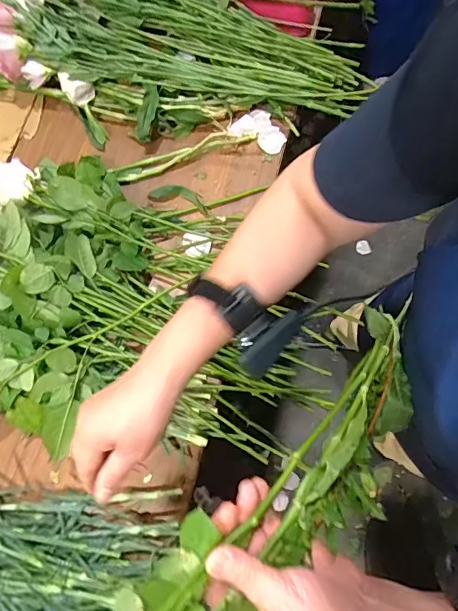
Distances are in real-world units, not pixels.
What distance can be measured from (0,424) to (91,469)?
11.42 inches

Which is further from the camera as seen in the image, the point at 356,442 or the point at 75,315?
the point at 75,315

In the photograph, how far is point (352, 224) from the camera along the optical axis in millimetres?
354

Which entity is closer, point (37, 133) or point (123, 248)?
point (123, 248)

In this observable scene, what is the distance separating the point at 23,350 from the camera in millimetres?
561

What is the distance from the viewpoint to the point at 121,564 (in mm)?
541

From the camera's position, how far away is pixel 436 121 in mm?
252

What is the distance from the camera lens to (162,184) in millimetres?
687

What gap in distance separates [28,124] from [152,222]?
0.30 m

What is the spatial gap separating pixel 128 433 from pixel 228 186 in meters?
0.44

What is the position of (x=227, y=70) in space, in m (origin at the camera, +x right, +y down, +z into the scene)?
(-0.003, -0.386, 0.704)

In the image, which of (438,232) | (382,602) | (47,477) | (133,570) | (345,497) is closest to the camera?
(438,232)

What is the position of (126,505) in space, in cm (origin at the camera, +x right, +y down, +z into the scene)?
(-12.9, 25.0, 57.6)

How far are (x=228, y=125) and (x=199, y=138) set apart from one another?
54 mm

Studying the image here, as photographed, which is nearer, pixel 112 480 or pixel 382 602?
pixel 382 602

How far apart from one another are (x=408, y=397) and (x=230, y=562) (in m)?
0.23

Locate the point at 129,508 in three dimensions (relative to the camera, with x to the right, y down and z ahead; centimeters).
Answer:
(-12.5, 25.5, 57.9)

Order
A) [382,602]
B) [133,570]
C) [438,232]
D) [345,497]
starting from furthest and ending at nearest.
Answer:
[133,570] > [345,497] > [382,602] > [438,232]

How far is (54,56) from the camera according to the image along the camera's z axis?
693 millimetres

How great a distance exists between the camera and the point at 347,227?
361mm

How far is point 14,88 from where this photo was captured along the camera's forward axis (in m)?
0.74

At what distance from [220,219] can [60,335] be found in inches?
10.91

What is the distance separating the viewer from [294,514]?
0.35 m
